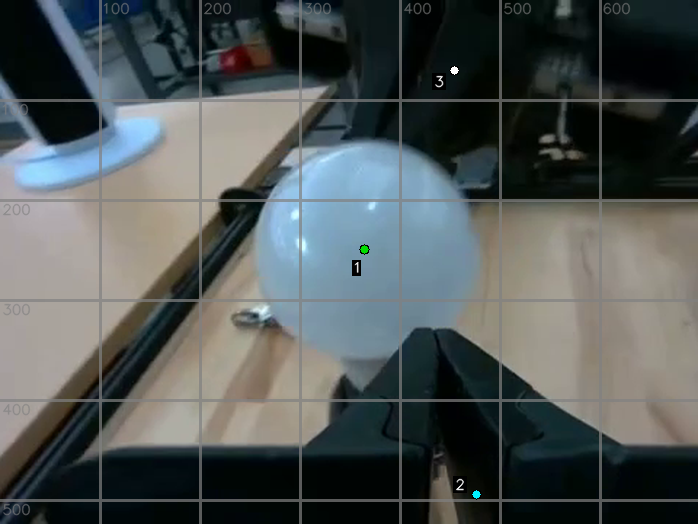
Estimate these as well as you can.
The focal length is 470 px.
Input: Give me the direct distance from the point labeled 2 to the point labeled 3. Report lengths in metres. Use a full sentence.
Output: As the crow flies, the point labeled 2 to the point labeled 3 is 0.141 m.
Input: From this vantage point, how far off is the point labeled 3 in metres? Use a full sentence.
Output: The point labeled 3 appears at a camera distance of 0.164 m.
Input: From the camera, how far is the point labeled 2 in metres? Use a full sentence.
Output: The distance between the lens and the point labeled 2 is 0.071 m.
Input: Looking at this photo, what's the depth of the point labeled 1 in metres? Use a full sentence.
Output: From the viewpoint of this photo, the point labeled 1 is 0.110 m away.
